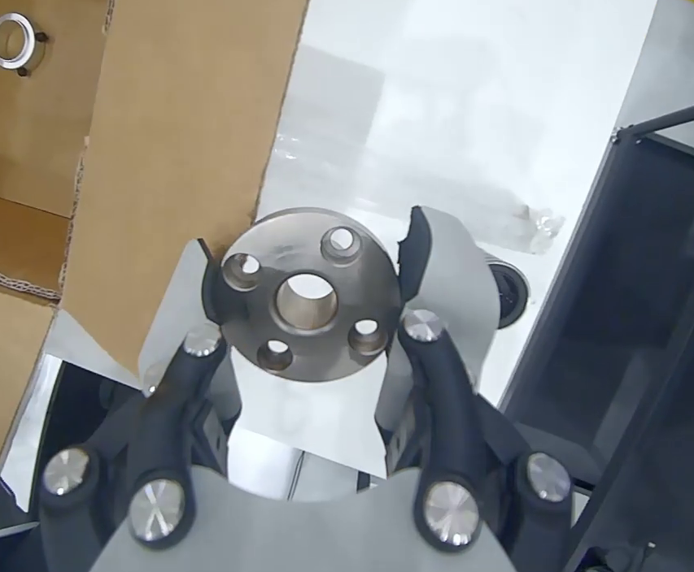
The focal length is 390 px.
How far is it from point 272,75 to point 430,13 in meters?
0.244

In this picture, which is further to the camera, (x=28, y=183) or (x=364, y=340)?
(x=28, y=183)

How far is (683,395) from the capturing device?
1.837 feet

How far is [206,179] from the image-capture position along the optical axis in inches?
5.50

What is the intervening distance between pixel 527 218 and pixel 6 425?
0.377 meters

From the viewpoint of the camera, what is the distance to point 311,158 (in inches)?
12.87

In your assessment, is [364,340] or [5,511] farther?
[5,511]

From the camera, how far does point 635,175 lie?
2.760 ft

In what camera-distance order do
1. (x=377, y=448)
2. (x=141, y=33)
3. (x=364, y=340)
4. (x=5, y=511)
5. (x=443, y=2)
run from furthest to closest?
1. (x=5, y=511)
2. (x=377, y=448)
3. (x=443, y=2)
4. (x=141, y=33)
5. (x=364, y=340)

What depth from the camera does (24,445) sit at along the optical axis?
2.283ft

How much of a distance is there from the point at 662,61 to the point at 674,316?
58.6 cm

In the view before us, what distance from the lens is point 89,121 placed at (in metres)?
0.316

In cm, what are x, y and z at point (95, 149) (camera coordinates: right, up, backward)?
(-12.3, 6.6, -17.2)

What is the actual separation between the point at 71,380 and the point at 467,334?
2.578 feet

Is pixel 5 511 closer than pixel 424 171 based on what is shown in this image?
No

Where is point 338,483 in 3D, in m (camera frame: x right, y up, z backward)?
(-0.030, -0.521, -1.073)

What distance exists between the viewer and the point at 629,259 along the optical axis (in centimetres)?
87.8

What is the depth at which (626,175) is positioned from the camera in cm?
84.3

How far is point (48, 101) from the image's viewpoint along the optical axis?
0.314 metres

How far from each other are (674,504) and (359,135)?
717 mm

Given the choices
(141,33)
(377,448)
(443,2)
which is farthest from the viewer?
(377,448)

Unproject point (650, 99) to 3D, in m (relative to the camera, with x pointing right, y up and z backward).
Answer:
(0.701, 0.426, -0.853)

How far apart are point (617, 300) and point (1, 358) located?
1063 mm
